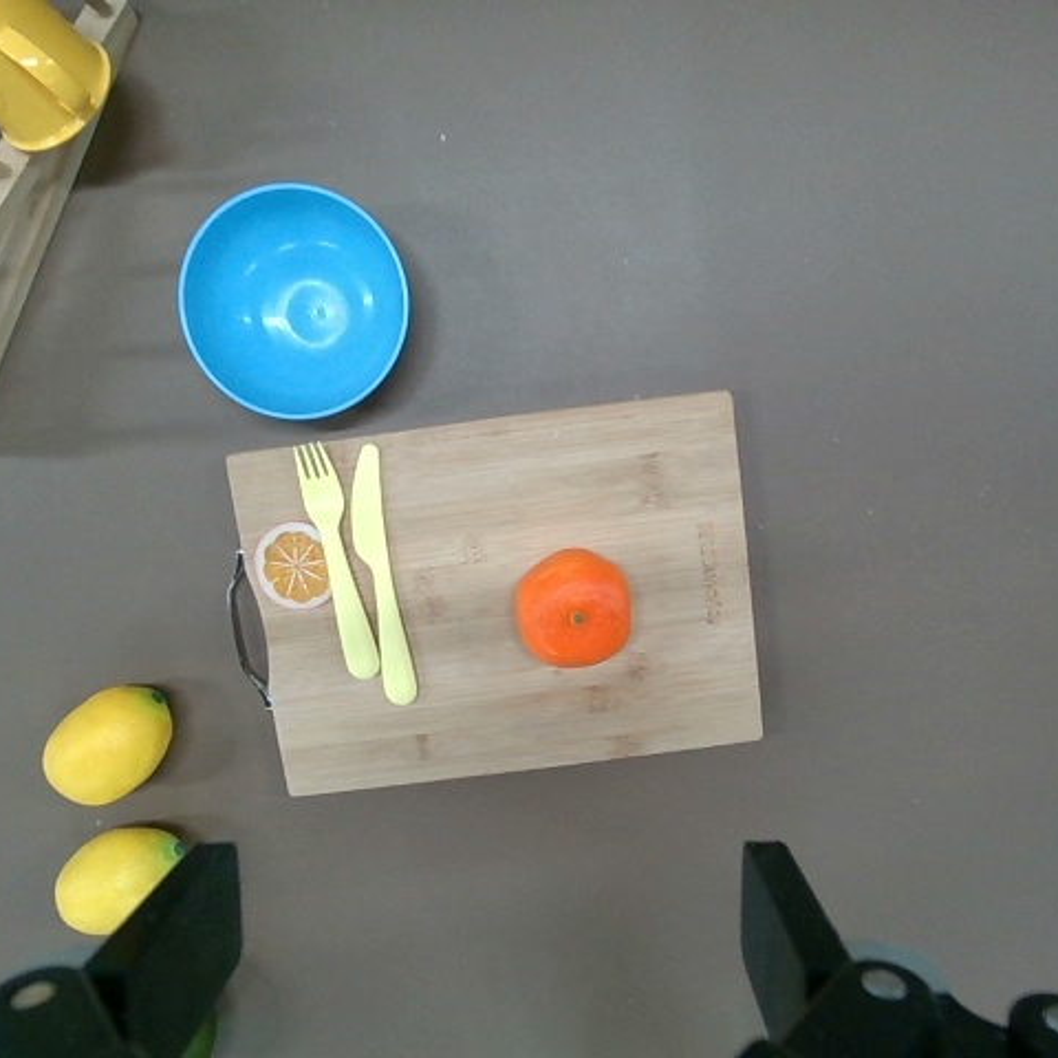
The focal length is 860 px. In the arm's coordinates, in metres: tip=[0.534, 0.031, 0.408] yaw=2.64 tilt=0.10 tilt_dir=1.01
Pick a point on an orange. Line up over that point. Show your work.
Orange: pixel (571, 596)
Going straight down, the gripper lands at: (534, 522)
Error right in the image ≈ 0.022 m
Error up in the image ≈ -0.035 m
Image right, in the arm's axes = (cos(yaw), sin(yaw)) = (cos(2.64), sin(2.64)) = (-0.877, 0.481)
Image up, in the arm's axes = (-sin(yaw), cos(yaw)) = (-0.481, -0.877)
Move = error right × image right + error up × image up = 0.022 × (-0.877, 0.481) + (-0.035) × (-0.481, -0.877) = (-0.002, 0.041) m
Target = tip + move = (0.534, 0.031) + (-0.002, 0.041) = (0.532, 0.072) m
Distance to move = √((-0.002)² + 0.041²) = 0.041 m
Lined up already (within 0.02 m)? 0.041 ≥ 0.02, so no
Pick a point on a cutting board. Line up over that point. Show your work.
Cutting board: pixel (635, 479)
Going straight down, the gripper lands at: (534, 522)
Error right in the image ≈ 0.066 m
Error up in the image ≈ 0.027 m
Image right, in the arm's axes = (cos(yaw), sin(yaw)) = (cos(2.64), sin(2.64)) = (-0.877, 0.481)
Image up, in the arm's axes = (-sin(yaw), cos(yaw)) = (-0.481, -0.877)
Move = error right × image right + error up × image up = 0.066 × (-0.877, 0.481) + 0.027 × (-0.481, -0.877) = (-0.071, 0.008) m
Target = tip + move = (0.534, 0.031) + (-0.071, 0.008) = (0.463, 0.039) m
Distance to move = √((-0.071)² + 0.008²) = 0.071 m
Lined up already (within 0.02 m)? 0.071 ≥ 0.02, so no
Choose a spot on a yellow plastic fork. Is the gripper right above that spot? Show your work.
Yellow plastic fork: pixel (322, 490)
Going straight down, the gripper lands at: (534, 522)
Error right in the image ≈ -0.134 m
Error up in the image ≈ 0.024 m
Image right, in the arm's axes = (cos(yaw), sin(yaw)) = (cos(2.64), sin(2.64)) = (-0.877, 0.481)
Image up, in the arm's axes = (-sin(yaw), cos(yaw)) = (-0.481, -0.877)
Move = error right × image right + error up × image up = -0.134 × (-0.877, 0.481) + 0.024 × (-0.481, -0.877) = (0.106, -0.086) m
Target = tip + move = (0.534, 0.031) + (0.106, -0.086) = (0.640, -0.055) m
Distance to move = √(0.106² + (-0.086)²) = 0.136 m
Lined up (within 0.02 m)? 0.136 ≥ 0.02, so no
